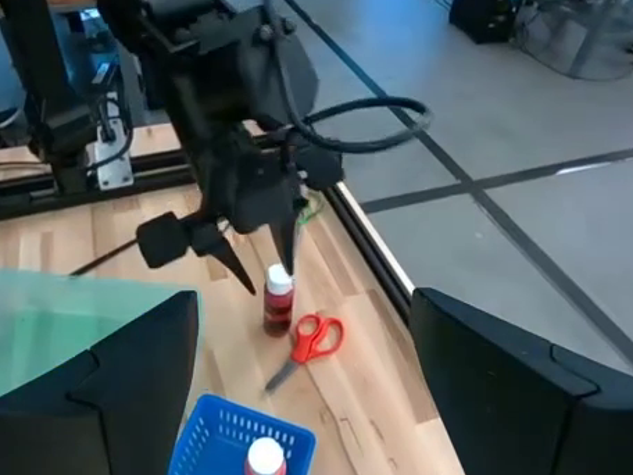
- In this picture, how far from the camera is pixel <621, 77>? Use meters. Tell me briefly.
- Pixel <621, 77> sits 3.120 m from the camera.
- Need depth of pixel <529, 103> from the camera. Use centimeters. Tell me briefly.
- Looking through the camera, pixel <529, 103> is about 279.6 cm away.
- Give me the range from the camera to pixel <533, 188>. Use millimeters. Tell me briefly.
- The distance between the lens and pixel <533, 188> is 2225 mm.
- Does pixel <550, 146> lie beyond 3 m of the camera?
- Nope.
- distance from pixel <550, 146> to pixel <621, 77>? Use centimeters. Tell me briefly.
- Straight-line distance, pixel <550, 146> to pixel <621, 77>: 113.2 cm.
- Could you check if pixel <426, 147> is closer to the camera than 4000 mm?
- Yep.
